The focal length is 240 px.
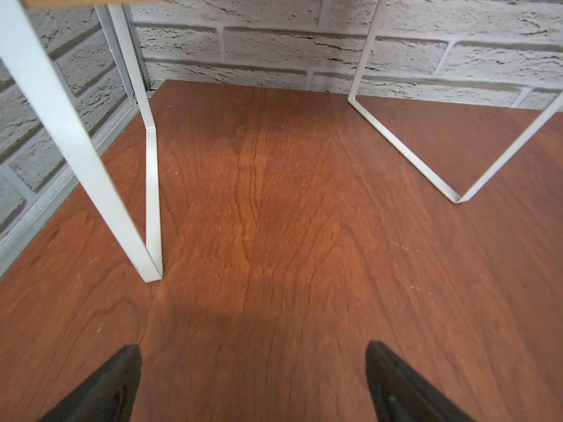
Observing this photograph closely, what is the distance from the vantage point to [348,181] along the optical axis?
0.866 feet

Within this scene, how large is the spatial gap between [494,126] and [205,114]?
388 millimetres

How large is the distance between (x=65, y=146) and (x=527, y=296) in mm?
305

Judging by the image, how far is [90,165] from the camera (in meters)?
0.094

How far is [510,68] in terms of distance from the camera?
1.248ft

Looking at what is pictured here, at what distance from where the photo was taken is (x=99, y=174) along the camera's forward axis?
0.099 meters

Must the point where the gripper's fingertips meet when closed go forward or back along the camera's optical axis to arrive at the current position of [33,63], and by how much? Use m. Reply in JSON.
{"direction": "back", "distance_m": 0.028}

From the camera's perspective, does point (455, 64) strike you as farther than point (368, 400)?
Yes

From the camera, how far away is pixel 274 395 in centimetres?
13.8

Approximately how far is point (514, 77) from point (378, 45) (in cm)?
20.0

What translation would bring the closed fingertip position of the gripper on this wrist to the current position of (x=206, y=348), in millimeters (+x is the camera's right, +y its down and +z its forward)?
(-39, 32, 55)

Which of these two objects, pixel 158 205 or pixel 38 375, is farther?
pixel 158 205

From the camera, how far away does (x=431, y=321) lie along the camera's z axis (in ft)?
0.586

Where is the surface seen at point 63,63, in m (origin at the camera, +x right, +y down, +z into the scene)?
(-0.267, -0.171, 0.266)

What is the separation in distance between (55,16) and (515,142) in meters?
0.472

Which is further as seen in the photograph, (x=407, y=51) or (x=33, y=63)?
(x=407, y=51)

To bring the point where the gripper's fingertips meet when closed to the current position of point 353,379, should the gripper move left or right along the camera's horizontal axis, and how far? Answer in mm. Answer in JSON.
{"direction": "right", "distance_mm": 55}

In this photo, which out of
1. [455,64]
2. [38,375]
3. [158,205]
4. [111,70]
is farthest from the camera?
[455,64]

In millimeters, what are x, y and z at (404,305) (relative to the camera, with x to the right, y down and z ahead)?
(89, 65, 184)

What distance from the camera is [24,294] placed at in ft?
0.508

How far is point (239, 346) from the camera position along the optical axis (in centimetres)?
15.2

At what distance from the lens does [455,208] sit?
0.252 meters

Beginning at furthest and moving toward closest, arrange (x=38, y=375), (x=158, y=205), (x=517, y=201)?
(x=517, y=201) > (x=158, y=205) > (x=38, y=375)

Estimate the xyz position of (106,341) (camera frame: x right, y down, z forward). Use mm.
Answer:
(-117, 82, 143)

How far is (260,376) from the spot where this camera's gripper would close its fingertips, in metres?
0.065

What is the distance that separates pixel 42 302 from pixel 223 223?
14.6cm

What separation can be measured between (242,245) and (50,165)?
0.268 metres
